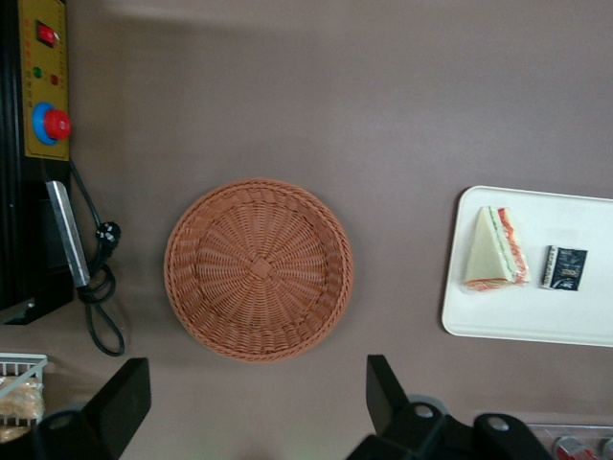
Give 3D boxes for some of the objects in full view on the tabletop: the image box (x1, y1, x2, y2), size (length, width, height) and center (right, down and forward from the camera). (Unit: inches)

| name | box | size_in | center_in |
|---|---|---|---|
| round wicker basket | [165, 178, 352, 362] | [11.2, 11.1, 2.2] | [-2.9, 2.6, 23.8] |

